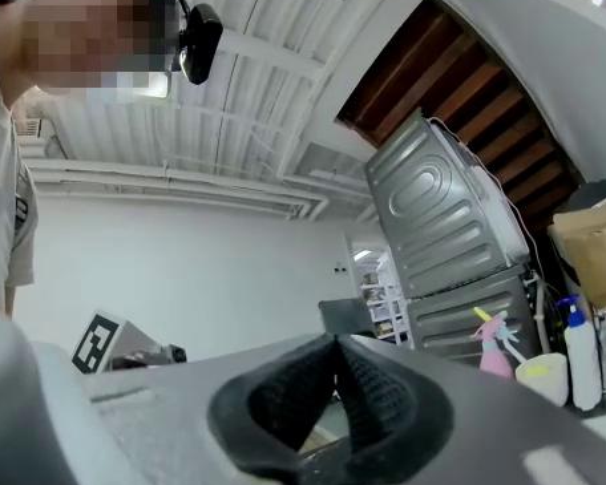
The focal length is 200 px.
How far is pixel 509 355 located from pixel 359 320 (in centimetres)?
200.3

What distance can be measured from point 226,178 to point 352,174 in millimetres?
1476

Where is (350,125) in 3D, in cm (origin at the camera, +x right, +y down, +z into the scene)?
(39.9, -106.4, 161.5)

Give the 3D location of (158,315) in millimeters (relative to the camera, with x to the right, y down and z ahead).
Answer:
(-1334, 661, 1642)

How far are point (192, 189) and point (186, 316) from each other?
4.035 ft

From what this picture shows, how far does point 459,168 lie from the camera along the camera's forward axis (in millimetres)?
628

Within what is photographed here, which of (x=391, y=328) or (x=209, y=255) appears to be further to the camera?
(x=391, y=328)

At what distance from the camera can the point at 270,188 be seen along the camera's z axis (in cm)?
216.6

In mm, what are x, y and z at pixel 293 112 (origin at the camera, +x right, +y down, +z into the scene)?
(-128, -1211, 1684)

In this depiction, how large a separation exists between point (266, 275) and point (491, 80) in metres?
2.718

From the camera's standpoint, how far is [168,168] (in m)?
1.714

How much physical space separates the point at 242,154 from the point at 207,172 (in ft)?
1.673

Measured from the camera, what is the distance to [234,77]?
1337 mm

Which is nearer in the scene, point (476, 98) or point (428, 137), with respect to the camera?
point (428, 137)

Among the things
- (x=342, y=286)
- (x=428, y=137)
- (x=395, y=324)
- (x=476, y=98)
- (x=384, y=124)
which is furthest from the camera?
(x=395, y=324)

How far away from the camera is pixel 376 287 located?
5237 millimetres

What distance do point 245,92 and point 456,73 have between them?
1.718 m

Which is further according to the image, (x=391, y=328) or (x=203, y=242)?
(x=391, y=328)

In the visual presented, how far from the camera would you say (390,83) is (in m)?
1.227

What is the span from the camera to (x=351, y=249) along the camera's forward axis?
2865 millimetres

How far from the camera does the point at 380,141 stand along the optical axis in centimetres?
161.6

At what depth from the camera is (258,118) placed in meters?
1.719

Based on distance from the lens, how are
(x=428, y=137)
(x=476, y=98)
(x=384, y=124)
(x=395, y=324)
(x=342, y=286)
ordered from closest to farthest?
(x=428, y=137) → (x=476, y=98) → (x=384, y=124) → (x=342, y=286) → (x=395, y=324)
